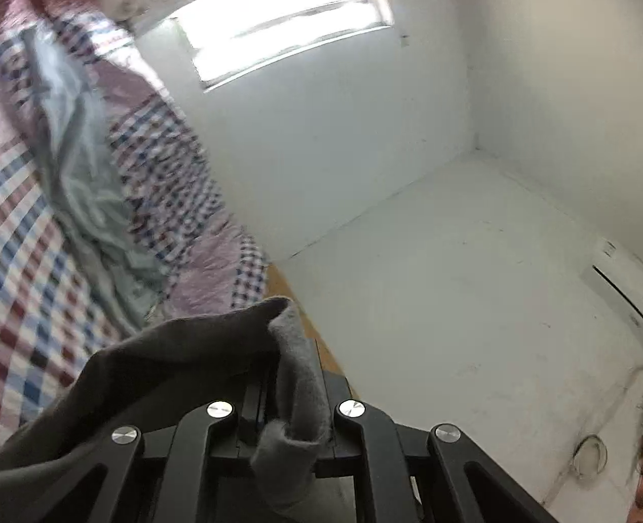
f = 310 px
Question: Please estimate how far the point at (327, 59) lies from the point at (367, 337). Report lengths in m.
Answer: 1.46m

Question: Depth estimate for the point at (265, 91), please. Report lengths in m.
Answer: 1.37m

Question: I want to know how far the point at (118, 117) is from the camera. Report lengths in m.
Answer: 0.71m

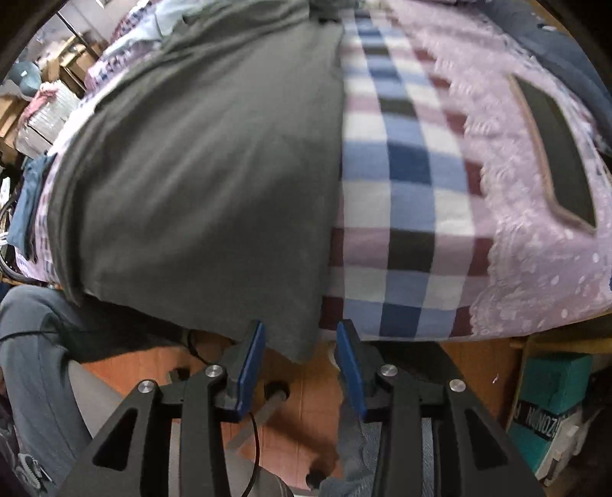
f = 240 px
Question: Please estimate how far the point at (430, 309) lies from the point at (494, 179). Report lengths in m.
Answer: 0.09m

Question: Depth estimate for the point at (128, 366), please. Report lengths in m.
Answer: 0.62m

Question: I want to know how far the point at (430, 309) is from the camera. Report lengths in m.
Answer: 0.12m

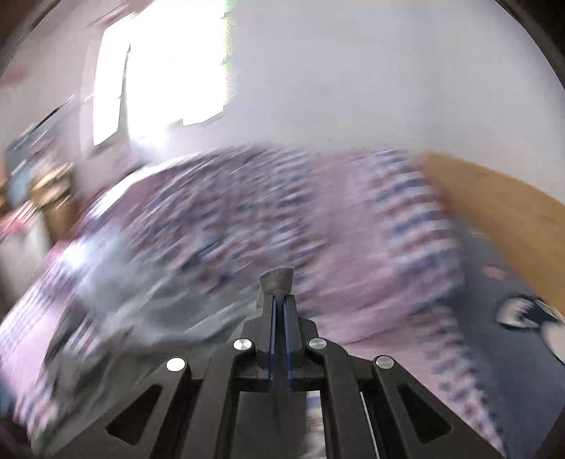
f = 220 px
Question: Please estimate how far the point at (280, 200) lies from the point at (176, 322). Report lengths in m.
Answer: 0.47m

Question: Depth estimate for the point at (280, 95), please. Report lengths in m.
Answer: 0.87m

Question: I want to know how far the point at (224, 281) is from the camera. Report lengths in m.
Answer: 0.54m

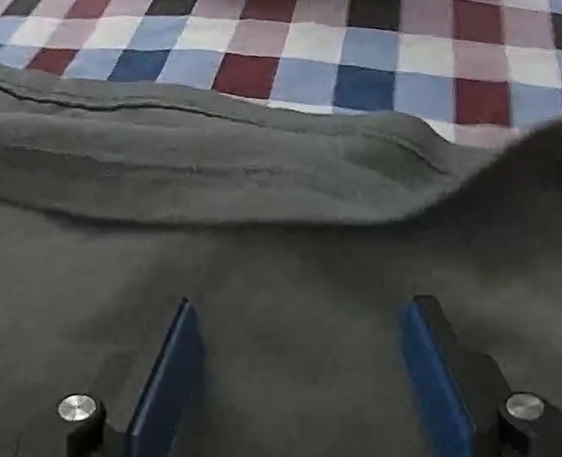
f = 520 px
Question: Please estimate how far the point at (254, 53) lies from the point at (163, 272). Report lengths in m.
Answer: 0.12m

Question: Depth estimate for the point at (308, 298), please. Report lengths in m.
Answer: 0.13m

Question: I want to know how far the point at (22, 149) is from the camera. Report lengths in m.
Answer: 0.16m

